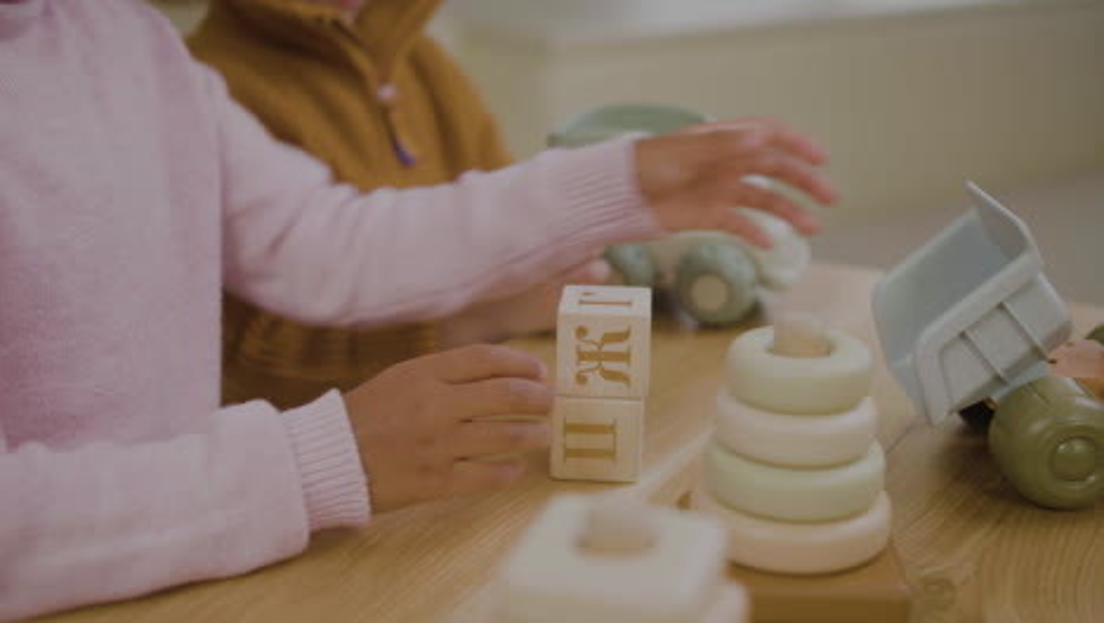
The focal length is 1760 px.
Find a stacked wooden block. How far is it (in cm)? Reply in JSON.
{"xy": [798, 451], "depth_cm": 86.3}
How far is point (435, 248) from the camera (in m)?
1.195
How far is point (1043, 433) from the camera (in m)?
0.958
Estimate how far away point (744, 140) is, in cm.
112.5
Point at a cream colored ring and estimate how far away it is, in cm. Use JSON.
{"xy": [800, 539], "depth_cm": 86.6}
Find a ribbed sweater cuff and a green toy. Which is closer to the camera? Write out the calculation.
Ribbed sweater cuff: pixel (329, 463), depth ≈ 93.6 cm
Green toy: pixel (692, 253), depth ≈ 127.6 cm
Comparison: 93.6 < 127.6
Closer to the camera: ribbed sweater cuff
